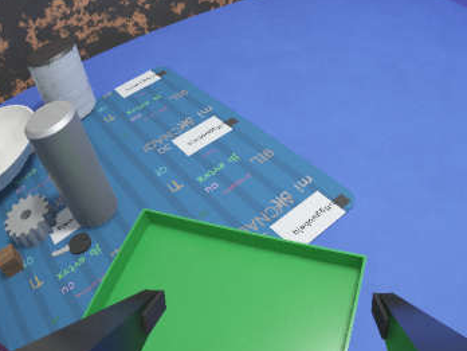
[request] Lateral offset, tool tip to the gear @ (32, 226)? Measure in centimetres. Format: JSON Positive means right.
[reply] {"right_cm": -26.9}
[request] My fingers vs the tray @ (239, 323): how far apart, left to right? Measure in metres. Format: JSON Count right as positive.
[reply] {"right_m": -0.036}
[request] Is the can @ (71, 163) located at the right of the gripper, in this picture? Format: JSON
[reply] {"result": false}
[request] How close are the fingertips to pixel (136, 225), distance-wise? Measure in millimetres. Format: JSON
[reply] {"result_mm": 266}
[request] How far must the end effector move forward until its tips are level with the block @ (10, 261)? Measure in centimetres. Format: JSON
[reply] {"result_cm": 18.9}
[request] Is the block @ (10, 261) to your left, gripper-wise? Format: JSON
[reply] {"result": true}
